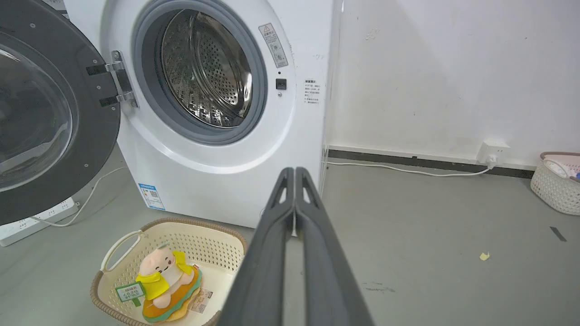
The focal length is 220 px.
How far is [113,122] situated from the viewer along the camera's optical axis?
0.544 m

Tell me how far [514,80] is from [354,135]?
0.604 m

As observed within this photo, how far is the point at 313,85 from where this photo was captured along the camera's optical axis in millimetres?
431

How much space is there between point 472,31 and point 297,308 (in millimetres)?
1022

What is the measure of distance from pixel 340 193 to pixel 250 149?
1.568ft

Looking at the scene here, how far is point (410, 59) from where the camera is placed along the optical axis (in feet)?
2.688

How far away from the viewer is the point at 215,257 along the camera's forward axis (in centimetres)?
60.6

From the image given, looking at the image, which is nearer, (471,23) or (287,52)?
(287,52)

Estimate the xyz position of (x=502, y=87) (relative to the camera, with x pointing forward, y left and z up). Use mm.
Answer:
(792, -791, 269)

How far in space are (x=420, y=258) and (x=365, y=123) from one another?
57.1 centimetres

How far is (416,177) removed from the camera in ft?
3.184

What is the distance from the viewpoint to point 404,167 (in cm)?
102.8

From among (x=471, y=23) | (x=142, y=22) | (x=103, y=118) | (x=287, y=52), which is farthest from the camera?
(x=471, y=23)

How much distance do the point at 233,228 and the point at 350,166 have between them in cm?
60.9

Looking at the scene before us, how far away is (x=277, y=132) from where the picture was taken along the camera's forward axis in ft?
1.714

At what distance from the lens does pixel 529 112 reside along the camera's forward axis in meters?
0.808

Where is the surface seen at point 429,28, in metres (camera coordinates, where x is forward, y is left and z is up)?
(0.757, -0.488, 0.458)

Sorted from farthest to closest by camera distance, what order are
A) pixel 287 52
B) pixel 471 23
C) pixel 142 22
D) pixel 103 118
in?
pixel 471 23 > pixel 103 118 > pixel 142 22 > pixel 287 52

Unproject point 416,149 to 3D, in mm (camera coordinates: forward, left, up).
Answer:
(993, -571, 48)

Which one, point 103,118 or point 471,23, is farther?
point 471,23

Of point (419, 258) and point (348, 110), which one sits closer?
point (419, 258)

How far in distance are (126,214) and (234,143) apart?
57.9cm

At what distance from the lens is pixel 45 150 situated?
1.533ft
